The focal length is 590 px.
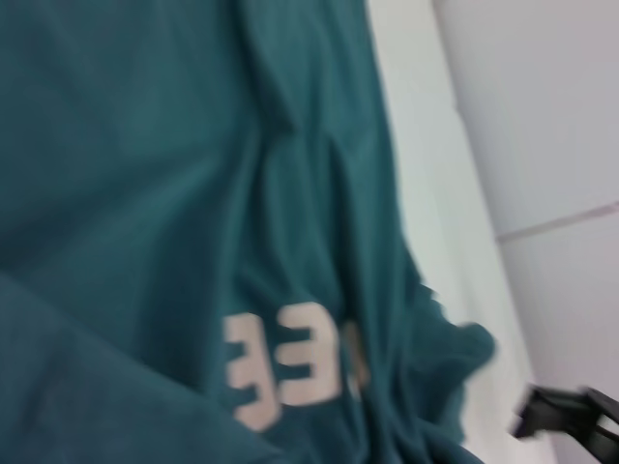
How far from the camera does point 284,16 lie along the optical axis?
0.419 metres

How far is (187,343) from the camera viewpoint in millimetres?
236

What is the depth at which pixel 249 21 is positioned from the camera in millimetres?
354

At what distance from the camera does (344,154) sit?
43.0 centimetres

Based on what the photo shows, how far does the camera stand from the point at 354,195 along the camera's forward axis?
16.29 inches

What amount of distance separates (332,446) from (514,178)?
2.082 ft

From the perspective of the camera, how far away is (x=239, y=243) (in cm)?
29.2

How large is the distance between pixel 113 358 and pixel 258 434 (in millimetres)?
92

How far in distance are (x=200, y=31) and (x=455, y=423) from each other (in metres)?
0.316

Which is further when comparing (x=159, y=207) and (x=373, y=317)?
(x=373, y=317)

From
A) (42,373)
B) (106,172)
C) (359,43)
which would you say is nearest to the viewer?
(42,373)

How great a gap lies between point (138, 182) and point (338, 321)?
14.6 cm

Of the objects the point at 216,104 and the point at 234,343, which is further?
the point at 216,104

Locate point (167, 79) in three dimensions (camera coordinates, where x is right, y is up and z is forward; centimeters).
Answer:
(-6.6, 7.7, 29.1)

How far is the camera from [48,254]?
20.2cm

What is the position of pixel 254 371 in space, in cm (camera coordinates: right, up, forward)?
(-2.3, -6.3, 27.6)

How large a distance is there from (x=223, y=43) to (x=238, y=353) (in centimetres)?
18.3

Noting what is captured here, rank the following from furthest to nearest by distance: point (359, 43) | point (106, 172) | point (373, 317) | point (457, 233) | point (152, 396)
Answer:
point (457, 233), point (359, 43), point (373, 317), point (106, 172), point (152, 396)

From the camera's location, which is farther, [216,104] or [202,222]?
[216,104]

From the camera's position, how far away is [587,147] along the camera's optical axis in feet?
2.587

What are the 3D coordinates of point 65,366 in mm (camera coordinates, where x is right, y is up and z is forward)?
(-73, -40, 183)

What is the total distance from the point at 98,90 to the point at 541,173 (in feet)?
2.303

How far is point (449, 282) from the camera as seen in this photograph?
59.7cm
